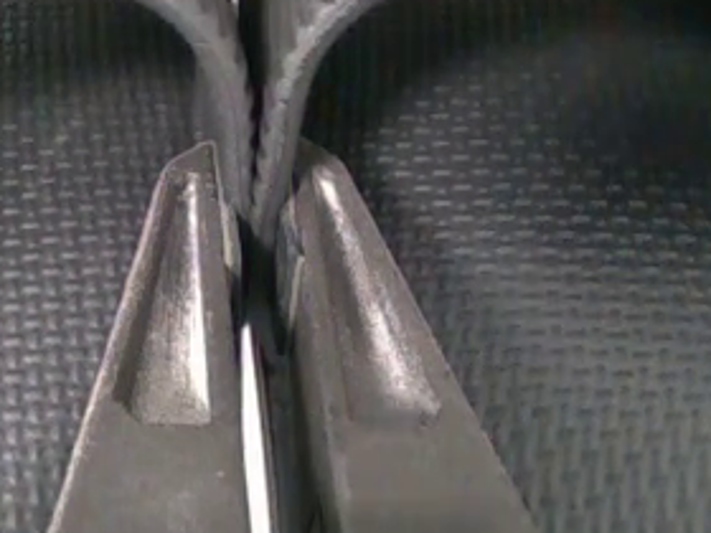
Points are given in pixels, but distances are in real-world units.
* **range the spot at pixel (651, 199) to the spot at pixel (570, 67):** 3.0 cm.
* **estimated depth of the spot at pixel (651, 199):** 16.9 cm.
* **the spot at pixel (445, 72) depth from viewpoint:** 16.7 cm.
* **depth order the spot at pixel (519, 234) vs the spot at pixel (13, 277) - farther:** The spot at pixel (519, 234).
